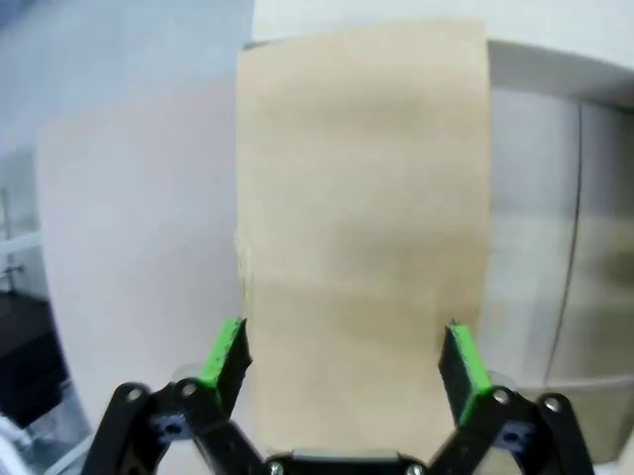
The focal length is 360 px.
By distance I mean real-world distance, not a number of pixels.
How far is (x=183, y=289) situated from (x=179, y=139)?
139 mm

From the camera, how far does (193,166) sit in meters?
0.289

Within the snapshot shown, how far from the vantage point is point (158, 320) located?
0.334 metres

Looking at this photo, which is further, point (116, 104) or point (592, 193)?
point (116, 104)

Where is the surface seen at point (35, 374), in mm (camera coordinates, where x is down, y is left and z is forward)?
(485, 1176, 1055)

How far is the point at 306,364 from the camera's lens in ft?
0.567

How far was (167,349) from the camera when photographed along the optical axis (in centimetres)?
33.9

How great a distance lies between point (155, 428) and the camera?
3.56 inches

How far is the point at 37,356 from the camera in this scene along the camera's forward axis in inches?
42.35

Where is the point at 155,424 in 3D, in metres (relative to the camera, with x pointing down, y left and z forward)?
(0.050, 0.050, 0.089)

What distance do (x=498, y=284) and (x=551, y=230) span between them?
0.181 ft

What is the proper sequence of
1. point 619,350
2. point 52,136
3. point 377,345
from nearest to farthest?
point 377,345, point 619,350, point 52,136

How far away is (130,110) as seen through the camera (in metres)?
0.288

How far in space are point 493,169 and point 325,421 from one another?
0.622ft

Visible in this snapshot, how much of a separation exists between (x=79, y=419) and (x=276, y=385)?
2.211m

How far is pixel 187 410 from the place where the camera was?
0.089 m

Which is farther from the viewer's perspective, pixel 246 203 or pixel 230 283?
pixel 230 283

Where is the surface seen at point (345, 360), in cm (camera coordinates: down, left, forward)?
(5.0, -1.0, 16.5)

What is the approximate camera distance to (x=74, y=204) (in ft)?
1.070

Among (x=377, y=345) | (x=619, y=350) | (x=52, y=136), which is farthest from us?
(x=52, y=136)

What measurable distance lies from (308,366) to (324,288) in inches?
1.67

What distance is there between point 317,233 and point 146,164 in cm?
22.6
